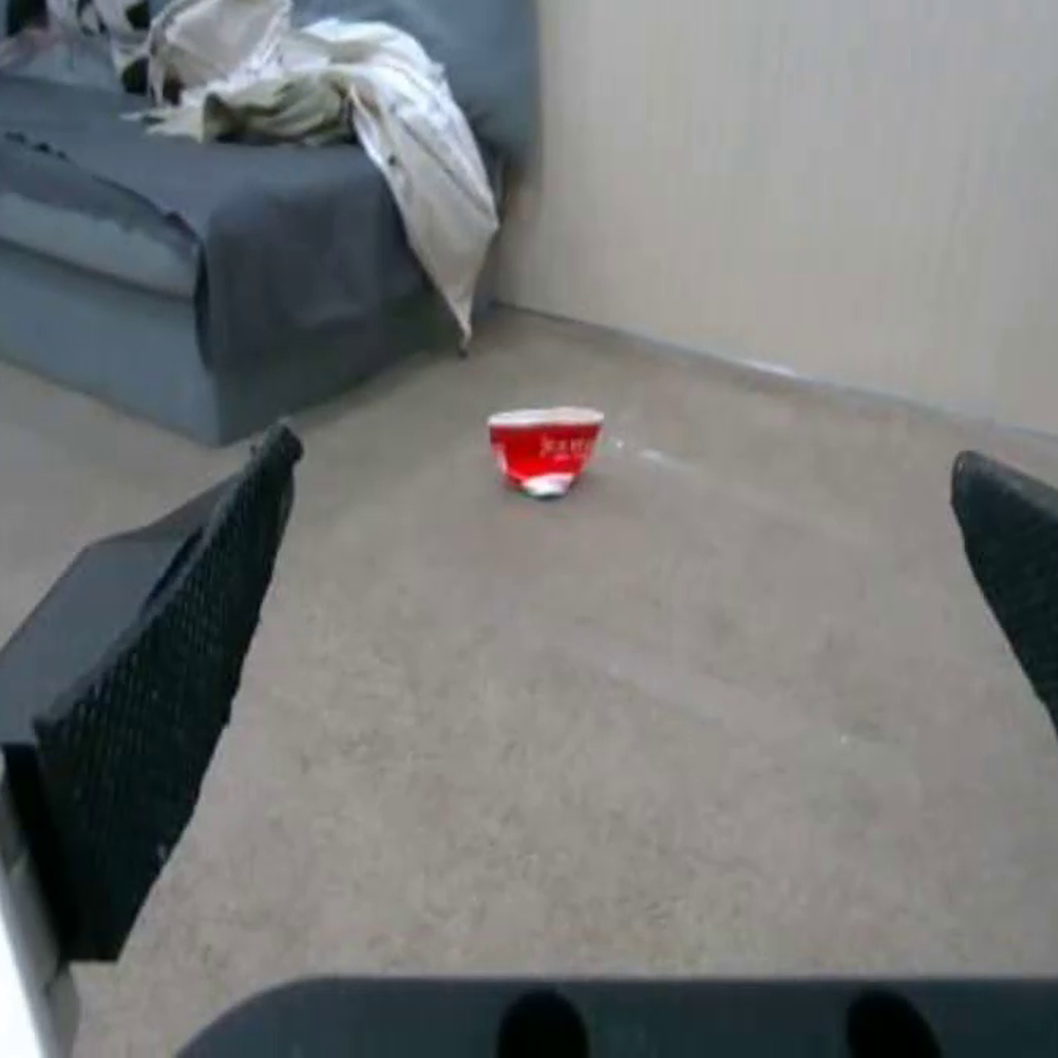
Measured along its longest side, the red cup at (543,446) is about 13.2 centimeters.
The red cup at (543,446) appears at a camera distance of 103.0 centimeters.
